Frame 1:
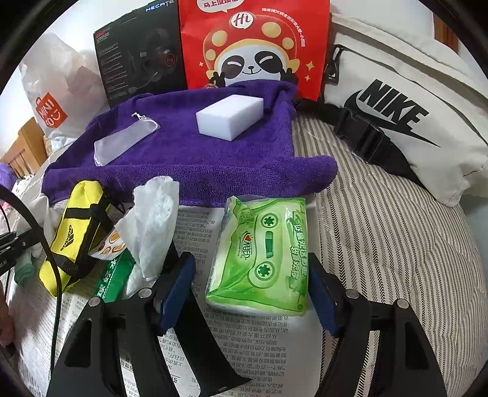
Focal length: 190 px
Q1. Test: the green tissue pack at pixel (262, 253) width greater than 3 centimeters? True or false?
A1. true

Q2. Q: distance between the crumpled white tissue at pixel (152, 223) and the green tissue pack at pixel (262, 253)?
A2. 5.5 centimeters or so.

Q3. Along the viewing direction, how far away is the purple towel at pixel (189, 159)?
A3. 18.6 centimeters from the camera.

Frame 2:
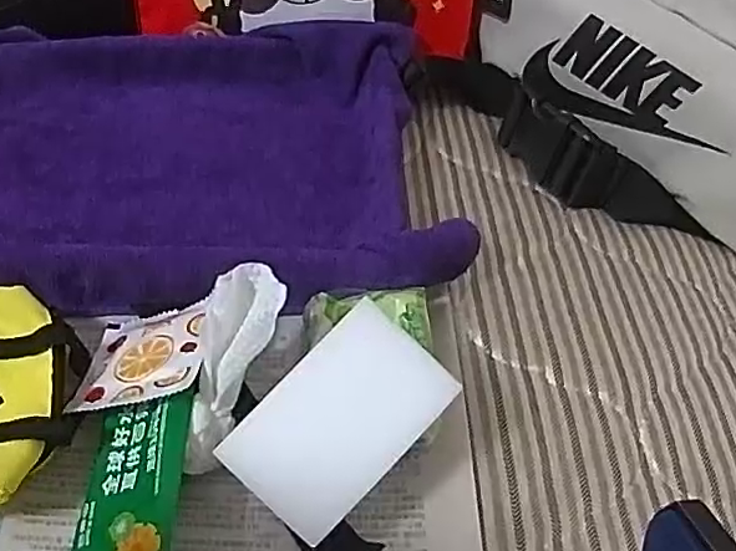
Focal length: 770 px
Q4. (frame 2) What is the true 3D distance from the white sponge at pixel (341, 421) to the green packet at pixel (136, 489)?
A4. Roughly 8.4 centimeters in a straight line.

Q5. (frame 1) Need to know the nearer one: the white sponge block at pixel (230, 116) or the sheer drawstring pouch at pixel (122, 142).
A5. The white sponge block is nearer.

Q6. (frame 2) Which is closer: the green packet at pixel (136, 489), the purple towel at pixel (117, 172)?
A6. Looks like the green packet.

